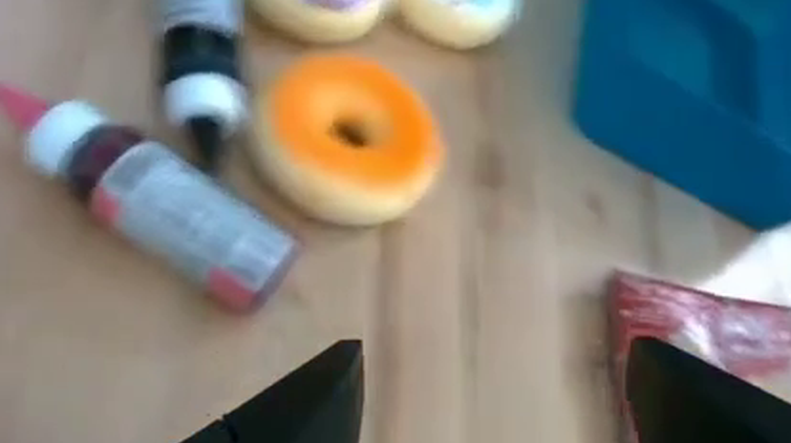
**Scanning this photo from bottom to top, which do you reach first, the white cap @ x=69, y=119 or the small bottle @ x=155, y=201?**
the small bottle

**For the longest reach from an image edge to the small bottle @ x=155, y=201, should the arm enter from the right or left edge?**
right

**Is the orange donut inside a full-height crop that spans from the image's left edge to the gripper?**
yes

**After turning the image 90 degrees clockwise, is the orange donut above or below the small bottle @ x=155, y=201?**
below

